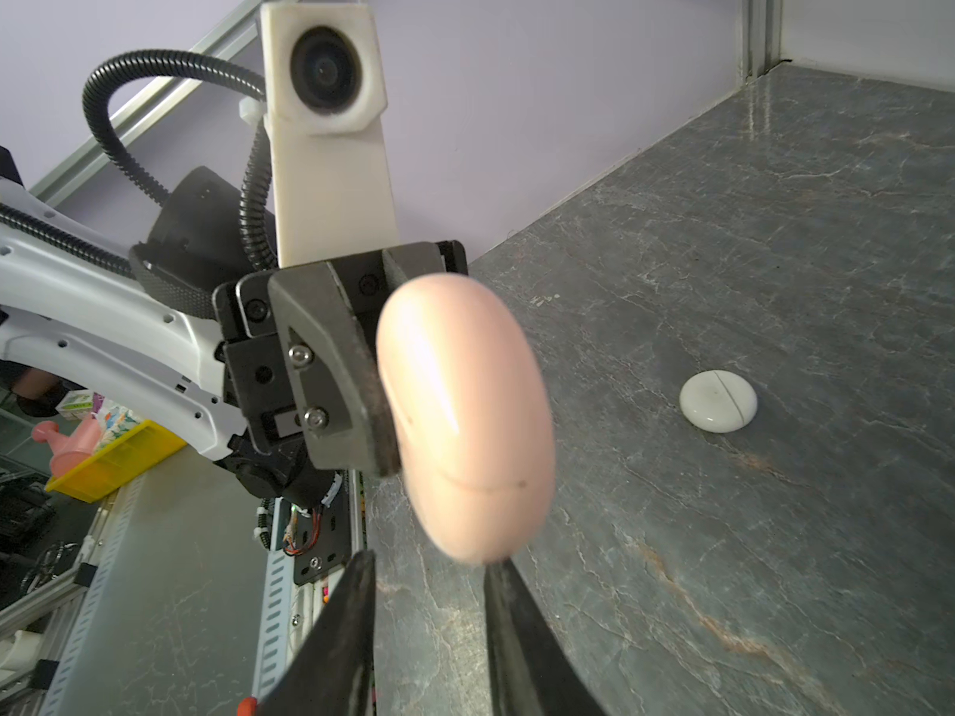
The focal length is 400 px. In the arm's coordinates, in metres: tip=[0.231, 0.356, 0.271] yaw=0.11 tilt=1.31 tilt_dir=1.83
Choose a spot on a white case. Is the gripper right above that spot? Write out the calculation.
White case: pixel (718, 400)
Going straight down, the gripper lands at: (626, 703)
Offset right in the picture ≈ 0.129 m
Offset up in the picture ≈ 0.161 m
Picture right, in the arm's axes = (cos(yaw), sin(yaw)) = (cos(0.11), sin(0.11)) = (0.994, 0.110)
Picture up, in the arm's axes = (-sin(yaw), cos(yaw)) = (-0.110, 0.994)
Move = offset right × picture right + offset up × picture up = 0.129 × (0.994, 0.110) + 0.161 × (-0.110, 0.994) = (0.111, 0.174) m
New position = tip + move = (0.231, 0.356) + (0.111, 0.174) = (0.342, 0.530) m
Distance to move = √(0.111² + 0.174²) = 0.206 m
Lined up (within 0.02 m)? 0.206 ≥ 0.02, so no
